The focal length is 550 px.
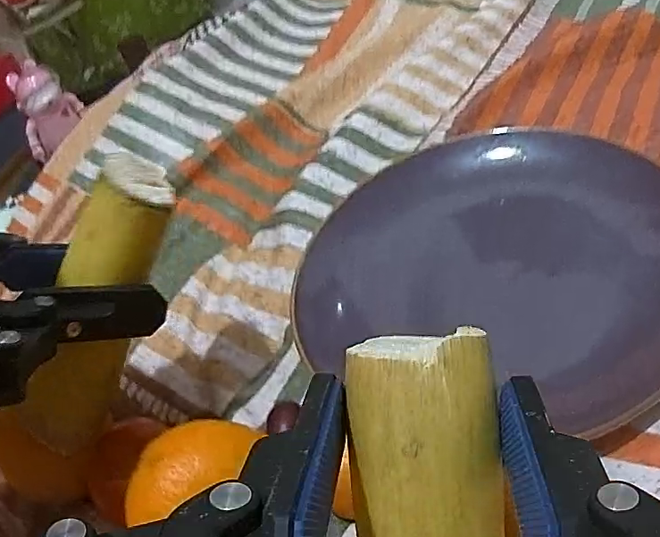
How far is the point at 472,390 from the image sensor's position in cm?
10.6

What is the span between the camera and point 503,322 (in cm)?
22.2

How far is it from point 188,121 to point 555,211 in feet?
1.000

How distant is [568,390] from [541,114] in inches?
7.74

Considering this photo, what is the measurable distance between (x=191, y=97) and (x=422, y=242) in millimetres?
275

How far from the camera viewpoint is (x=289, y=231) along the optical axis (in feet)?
0.986

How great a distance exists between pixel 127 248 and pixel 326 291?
10.2 centimetres

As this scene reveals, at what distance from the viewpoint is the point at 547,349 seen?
0.205 meters

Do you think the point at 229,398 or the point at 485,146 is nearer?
the point at 229,398

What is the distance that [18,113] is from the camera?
94.2 cm

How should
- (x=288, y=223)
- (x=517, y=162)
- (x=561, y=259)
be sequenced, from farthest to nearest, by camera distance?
(x=288, y=223) > (x=517, y=162) > (x=561, y=259)

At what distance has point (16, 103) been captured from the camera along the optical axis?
93.6 cm

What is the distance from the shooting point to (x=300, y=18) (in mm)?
496

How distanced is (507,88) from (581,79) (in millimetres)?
54

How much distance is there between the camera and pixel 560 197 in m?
0.255

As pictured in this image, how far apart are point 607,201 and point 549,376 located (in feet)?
0.329

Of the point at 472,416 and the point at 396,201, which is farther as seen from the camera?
the point at 396,201

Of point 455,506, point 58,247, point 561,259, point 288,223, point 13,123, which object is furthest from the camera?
point 13,123

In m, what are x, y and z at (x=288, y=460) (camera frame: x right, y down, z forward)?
(-0.008, 0.033, 0.092)

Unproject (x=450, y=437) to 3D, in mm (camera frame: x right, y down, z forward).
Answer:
(23, 33, 104)

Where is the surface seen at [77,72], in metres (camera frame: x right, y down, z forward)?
(-0.777, -0.570, 1.466)

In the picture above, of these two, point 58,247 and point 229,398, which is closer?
point 58,247

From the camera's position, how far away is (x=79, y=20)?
51.83 inches
